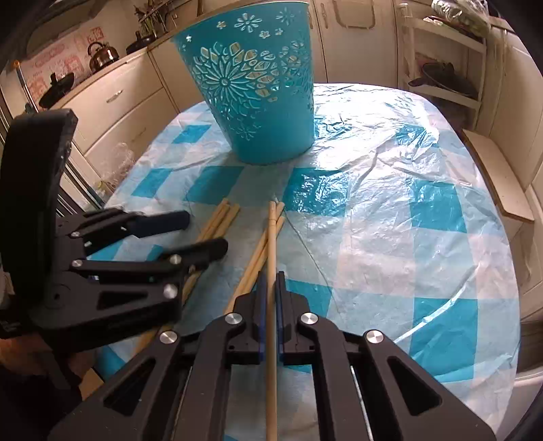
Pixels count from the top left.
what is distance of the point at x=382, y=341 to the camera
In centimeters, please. ~6.1 centimeters
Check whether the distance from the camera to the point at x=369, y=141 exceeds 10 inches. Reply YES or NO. NO
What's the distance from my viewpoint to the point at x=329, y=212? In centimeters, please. ~16.0 centimeters
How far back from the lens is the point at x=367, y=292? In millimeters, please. ~116 millimeters
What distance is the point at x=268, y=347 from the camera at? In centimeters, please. ~10.6 centimeters
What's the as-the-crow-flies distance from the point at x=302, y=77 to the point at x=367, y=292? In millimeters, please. ~175 millimeters
